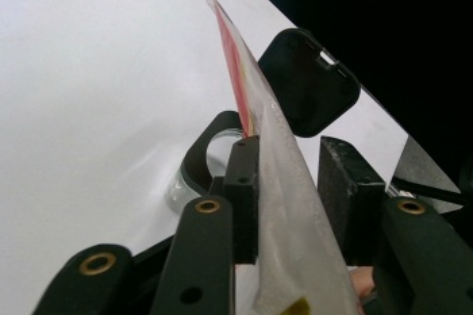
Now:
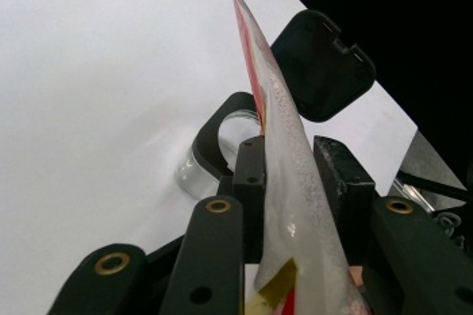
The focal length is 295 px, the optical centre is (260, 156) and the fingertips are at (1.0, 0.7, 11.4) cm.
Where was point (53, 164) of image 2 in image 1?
[41, 190]
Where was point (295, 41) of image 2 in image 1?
[279, 58]
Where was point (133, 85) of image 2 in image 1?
[120, 107]
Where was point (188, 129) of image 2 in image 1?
[177, 150]
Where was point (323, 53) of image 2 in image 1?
[307, 70]
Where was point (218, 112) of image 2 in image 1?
[206, 132]
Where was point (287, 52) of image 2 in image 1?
[272, 68]
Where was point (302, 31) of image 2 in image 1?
[285, 49]
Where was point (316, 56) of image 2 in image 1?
[300, 73]
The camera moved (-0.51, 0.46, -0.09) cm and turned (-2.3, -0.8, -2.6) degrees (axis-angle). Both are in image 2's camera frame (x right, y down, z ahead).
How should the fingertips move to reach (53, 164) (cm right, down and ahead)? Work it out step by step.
Same point in image 1: (41, 190)
Lens distortion: small
With the camera's turn undone = (41, 190) rotated by (2.3, 0.8, 2.6) degrees = (47, 168)
Disparity in x = 47 - 53 = -6 px, too small to triangulate
Depth ≈ 23.3 cm
Right of the camera ≈ -16.6 cm
Down from the camera ≈ 0.6 cm
Offset = (right, down, depth) - fingertips = (-16.6, 0.6, 23.3) - (1.0, 0.7, 11.4) = (-17.6, -0.1, 11.9) cm
If I closed now, would that point be between the fingertips? no
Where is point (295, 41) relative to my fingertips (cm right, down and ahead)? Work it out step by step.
Same point in image 1: (279, 58)
Lens distortion: small
With the camera's turn undone = (279, 58) rotated by (2.3, 0.8, 2.6) degrees = (288, 46)
Disparity in x = 288 - 295 = -7 px, too small to triangulate
Depth ≈ 20.6 cm
Right of the camera = (x - centre x) * depth / focal length = (295 - 260) * 20.6 / 295 = 2.4 cm
Down from the camera = (y - centre y) * depth / focal length = (41 - 156) * 20.6 / 295 = -8.0 cm
Offset = (right, down, depth) - fingertips = (2.4, -8.0, 20.6) - (1.0, 0.7, 11.4) = (1.4, -8.7, 9.2) cm
If I closed now, would that point be between the fingertips? no
